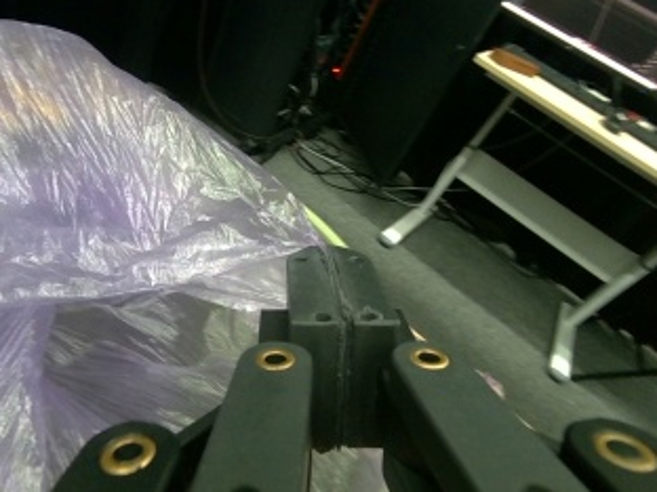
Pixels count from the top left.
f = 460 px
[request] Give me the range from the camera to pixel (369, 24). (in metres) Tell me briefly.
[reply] Along the camera's viewing axis, pixel (369, 24) is 1.933 metres out.
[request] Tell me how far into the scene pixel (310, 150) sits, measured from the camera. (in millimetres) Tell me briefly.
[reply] The distance from the camera to pixel (310, 150) is 2076 millimetres.
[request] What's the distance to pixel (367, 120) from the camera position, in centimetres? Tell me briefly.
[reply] In camera coordinates, pixel (367, 120) has a depth of 195.5 centimetres.
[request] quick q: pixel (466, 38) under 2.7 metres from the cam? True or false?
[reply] true
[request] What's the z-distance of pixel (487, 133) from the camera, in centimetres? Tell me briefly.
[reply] Looking through the camera, pixel (487, 133) is about 180.2 centimetres away.
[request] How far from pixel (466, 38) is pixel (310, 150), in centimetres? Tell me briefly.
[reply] The estimated distance from pixel (466, 38) to pixel (310, 150) is 79.8 centimetres.
